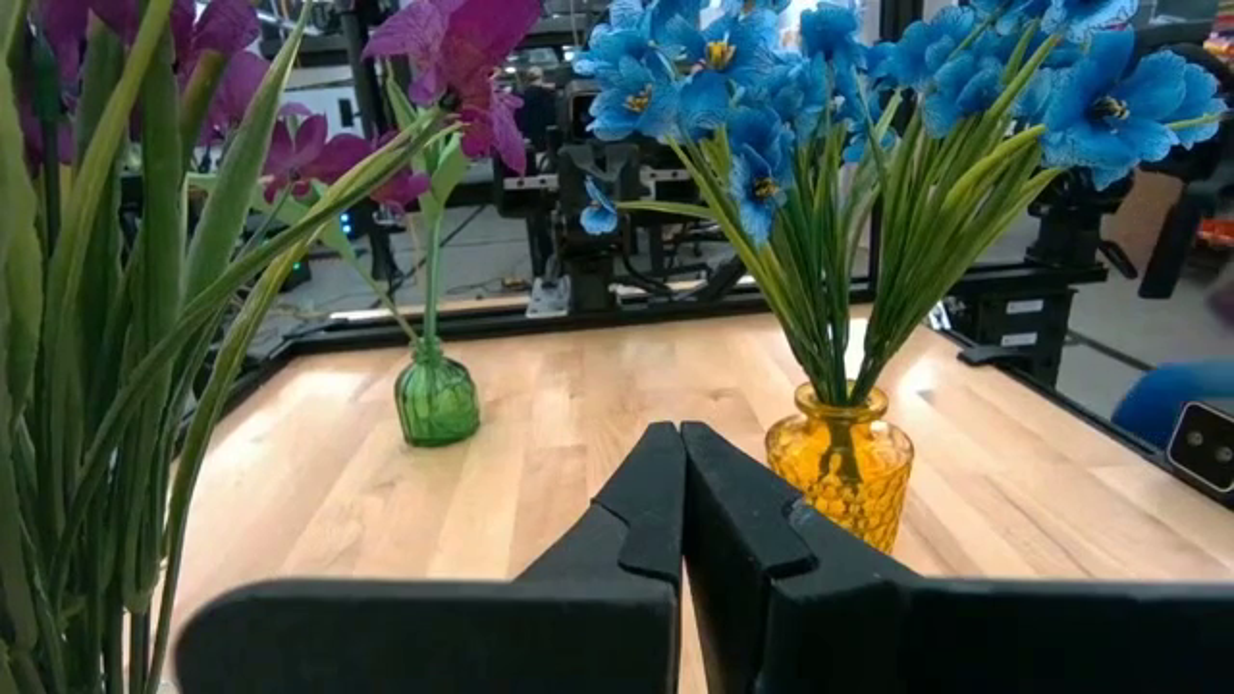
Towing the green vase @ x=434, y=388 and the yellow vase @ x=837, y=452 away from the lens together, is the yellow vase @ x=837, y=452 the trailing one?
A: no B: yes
B
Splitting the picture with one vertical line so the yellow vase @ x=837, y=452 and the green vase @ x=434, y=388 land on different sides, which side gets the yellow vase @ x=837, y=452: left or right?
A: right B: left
A
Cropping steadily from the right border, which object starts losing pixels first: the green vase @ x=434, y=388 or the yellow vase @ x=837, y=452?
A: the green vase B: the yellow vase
B
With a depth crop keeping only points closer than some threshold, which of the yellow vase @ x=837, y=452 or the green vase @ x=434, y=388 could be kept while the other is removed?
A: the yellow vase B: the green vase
A
